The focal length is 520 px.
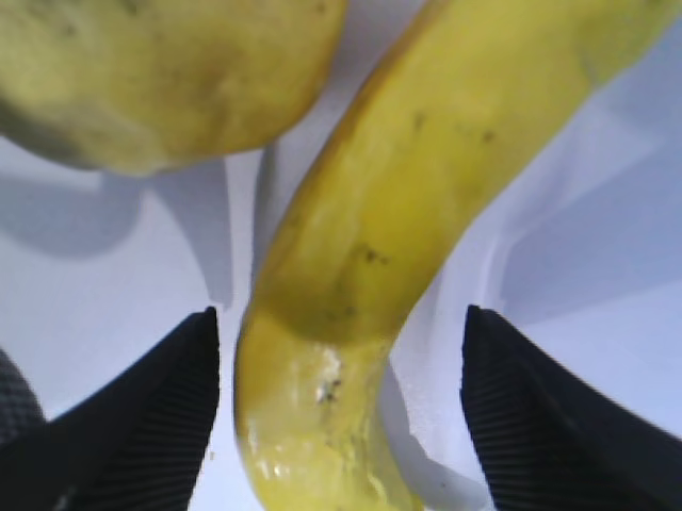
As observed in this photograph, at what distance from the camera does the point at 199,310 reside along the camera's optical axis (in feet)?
0.482

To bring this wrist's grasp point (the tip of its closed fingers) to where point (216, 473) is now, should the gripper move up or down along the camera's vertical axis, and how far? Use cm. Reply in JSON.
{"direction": "down", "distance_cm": 5.0}

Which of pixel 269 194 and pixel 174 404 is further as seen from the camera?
pixel 269 194

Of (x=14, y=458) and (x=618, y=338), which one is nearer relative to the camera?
(x=14, y=458)

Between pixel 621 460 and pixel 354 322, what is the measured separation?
5.2 centimetres

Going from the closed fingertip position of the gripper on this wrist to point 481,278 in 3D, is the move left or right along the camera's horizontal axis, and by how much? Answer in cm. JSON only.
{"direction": "right", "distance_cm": 3.7}

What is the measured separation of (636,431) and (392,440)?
94mm

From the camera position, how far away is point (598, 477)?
63 mm

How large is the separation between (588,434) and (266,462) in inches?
2.88

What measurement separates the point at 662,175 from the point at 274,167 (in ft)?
0.302

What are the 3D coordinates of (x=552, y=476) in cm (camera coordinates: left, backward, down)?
(-3.0, -7.6, 3.5)

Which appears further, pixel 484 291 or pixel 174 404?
pixel 484 291

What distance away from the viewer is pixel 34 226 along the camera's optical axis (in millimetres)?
142

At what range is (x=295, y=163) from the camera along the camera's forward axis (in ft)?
0.423

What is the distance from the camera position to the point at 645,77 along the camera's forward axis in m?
0.116

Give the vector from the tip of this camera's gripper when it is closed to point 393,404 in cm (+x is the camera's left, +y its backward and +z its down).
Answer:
(-1.6, -3.2, 2.4)

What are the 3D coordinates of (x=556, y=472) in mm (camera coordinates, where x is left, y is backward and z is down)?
(-30, -74, 33)

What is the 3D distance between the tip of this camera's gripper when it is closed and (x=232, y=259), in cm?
3.9

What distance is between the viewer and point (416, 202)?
0.096 metres

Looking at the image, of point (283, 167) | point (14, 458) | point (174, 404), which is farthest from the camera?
point (283, 167)

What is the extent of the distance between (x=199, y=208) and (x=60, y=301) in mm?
52

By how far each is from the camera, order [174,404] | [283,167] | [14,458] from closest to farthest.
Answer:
[14,458] → [174,404] → [283,167]

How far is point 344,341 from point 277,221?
0.041 m

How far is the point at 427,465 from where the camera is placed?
6.30 inches

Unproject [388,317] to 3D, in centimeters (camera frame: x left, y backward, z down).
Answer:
(-0.9, -10.6, 1.7)

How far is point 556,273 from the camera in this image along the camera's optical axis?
134 millimetres

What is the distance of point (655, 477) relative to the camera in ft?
0.201
